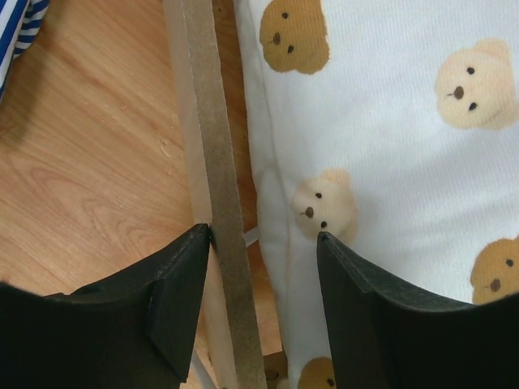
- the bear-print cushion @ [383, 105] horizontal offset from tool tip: Right: 5.5 cm
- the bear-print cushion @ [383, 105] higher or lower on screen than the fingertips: Higher
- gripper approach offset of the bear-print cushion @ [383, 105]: 4.7 cm
